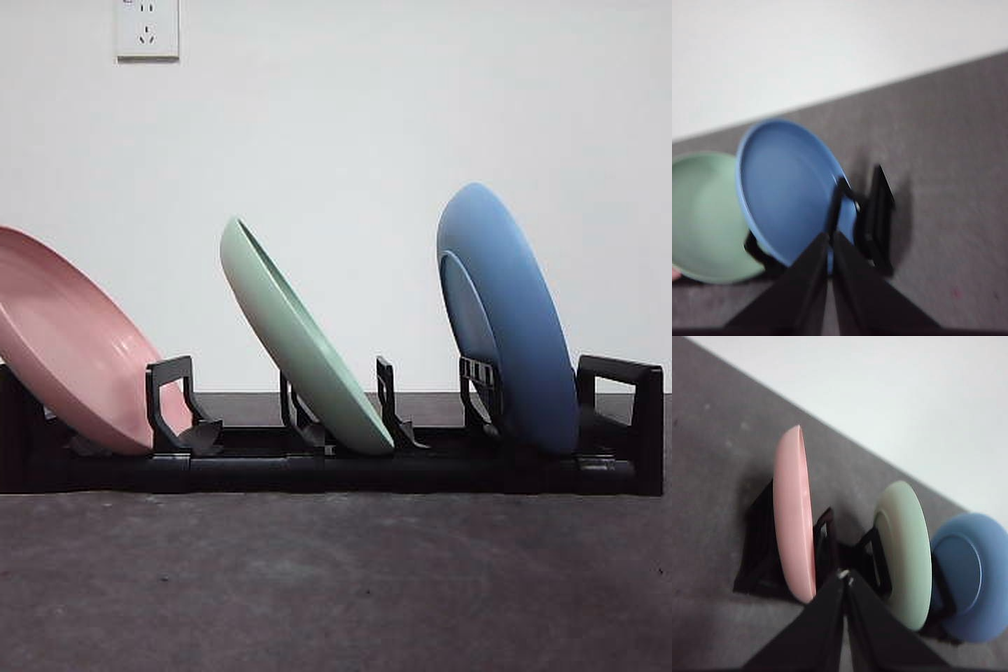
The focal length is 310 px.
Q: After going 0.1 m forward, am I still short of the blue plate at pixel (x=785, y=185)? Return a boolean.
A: true
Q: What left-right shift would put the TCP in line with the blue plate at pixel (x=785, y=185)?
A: 0.055 m left
